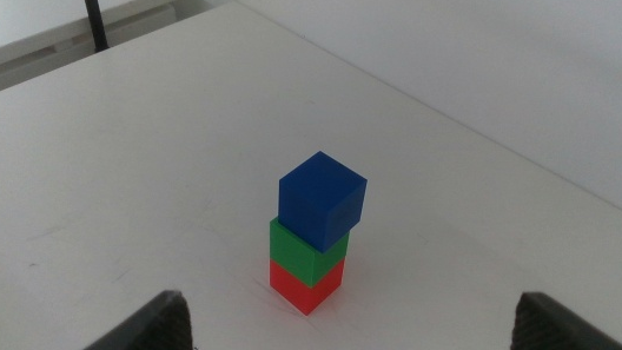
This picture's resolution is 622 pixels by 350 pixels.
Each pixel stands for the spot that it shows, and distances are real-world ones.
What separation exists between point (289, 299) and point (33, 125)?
39.7 centimetres

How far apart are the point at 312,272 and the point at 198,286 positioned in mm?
131

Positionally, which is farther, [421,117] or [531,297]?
[421,117]

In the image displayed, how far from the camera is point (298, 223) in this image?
1.387 ft

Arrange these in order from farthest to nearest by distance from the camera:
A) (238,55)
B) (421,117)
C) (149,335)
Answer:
(238,55) → (421,117) → (149,335)

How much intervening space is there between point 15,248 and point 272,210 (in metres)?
0.258

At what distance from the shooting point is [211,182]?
2.011 feet

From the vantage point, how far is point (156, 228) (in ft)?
1.837

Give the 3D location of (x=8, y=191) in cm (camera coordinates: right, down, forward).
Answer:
(-32.6, 1.8, 58.3)

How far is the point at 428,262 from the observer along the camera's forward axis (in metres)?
0.554

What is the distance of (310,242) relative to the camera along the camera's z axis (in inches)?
16.85

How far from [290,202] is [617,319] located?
1.173 feet

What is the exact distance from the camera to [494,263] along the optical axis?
55.9cm

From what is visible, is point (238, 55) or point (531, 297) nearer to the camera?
point (531, 297)

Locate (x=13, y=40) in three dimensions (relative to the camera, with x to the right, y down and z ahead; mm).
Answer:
(-430, -194, 784)

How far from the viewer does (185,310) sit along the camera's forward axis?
0.371 feet

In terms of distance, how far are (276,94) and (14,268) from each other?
38.5 centimetres

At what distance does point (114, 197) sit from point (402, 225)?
0.317 metres

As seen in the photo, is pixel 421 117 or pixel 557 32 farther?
pixel 421 117

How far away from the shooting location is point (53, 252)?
52.9 cm

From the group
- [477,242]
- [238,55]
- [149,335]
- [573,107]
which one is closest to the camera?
[149,335]

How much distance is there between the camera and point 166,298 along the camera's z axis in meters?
0.109

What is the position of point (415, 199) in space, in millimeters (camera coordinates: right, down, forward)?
(122, 29, 619)
